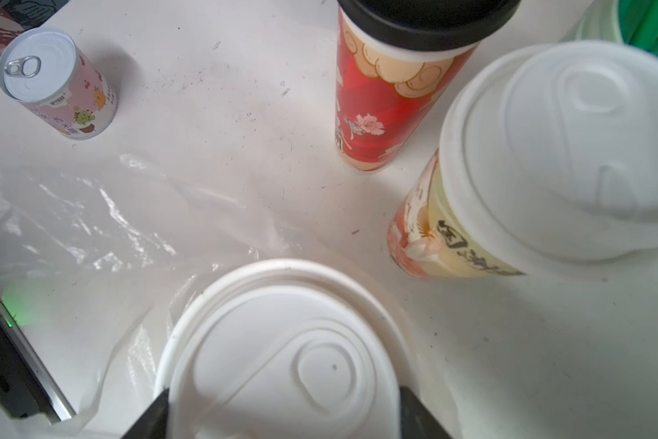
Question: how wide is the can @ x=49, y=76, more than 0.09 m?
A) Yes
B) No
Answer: B

